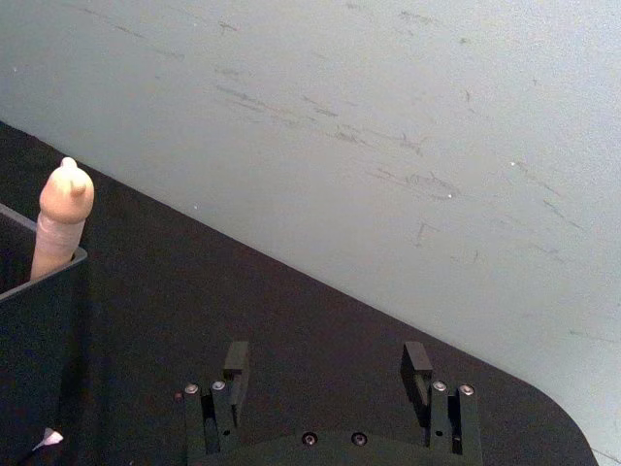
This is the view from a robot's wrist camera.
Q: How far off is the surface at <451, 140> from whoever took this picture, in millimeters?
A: 361 mm
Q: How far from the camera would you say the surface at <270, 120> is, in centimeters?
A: 40.7 cm
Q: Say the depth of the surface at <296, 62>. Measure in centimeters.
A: 37.9 cm
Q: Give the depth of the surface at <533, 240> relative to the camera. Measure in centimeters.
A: 37.0 cm
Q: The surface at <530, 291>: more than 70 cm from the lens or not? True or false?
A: false
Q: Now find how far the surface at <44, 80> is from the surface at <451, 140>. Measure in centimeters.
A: 49.1 cm
